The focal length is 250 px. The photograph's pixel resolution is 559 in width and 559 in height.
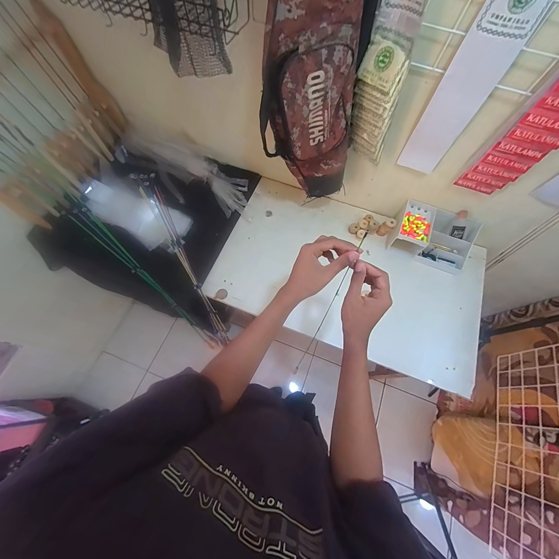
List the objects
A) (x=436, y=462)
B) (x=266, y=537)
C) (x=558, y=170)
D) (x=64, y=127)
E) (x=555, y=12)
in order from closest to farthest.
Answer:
(x=266, y=537)
(x=555, y=12)
(x=558, y=170)
(x=64, y=127)
(x=436, y=462)

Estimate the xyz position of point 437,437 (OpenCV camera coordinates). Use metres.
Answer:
(0.703, 0.703, 1.119)

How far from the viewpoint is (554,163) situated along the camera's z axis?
1.844 feet

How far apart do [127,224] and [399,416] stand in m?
1.465

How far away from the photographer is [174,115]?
2.648 feet

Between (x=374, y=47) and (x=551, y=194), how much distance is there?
1.765 ft

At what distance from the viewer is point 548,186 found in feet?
1.959

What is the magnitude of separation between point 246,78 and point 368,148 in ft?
1.293

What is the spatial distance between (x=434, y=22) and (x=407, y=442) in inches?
59.05

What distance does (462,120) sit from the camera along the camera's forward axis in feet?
1.758

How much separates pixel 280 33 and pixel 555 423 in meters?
1.144

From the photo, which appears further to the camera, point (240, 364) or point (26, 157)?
point (26, 157)

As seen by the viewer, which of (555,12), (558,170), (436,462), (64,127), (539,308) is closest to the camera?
(555,12)

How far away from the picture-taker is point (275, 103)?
1.730ft

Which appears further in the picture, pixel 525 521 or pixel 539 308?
pixel 539 308

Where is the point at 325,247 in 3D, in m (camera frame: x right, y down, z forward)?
(0.071, -0.049, 0.391)

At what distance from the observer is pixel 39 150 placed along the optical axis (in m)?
0.761

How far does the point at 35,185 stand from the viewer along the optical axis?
79.1cm

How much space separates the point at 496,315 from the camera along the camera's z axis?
3.659 feet

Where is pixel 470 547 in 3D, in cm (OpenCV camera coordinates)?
(98.4, 138.0, 129.6)

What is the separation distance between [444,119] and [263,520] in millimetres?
746

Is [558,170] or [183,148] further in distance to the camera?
[183,148]

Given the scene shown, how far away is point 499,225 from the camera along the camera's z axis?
0.743m
